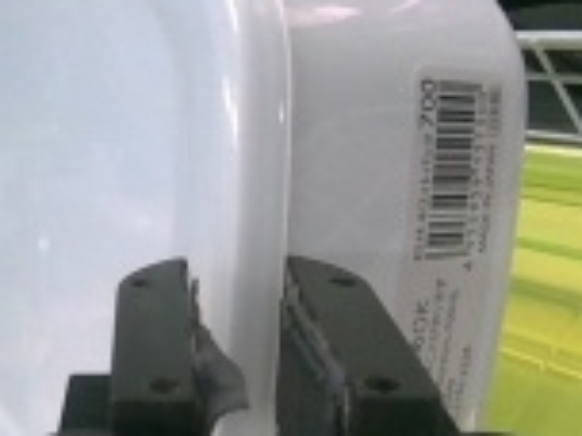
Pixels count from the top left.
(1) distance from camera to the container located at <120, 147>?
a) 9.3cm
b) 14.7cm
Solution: b
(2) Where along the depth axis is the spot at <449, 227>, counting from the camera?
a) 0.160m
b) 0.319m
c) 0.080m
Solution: a
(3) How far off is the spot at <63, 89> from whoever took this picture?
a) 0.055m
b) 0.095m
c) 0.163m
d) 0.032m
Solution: c
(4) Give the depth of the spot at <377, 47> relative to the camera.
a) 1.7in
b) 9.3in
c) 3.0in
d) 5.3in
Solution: d
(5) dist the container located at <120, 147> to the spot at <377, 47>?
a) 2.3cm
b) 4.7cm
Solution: b
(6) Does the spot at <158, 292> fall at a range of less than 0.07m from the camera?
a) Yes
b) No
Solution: b
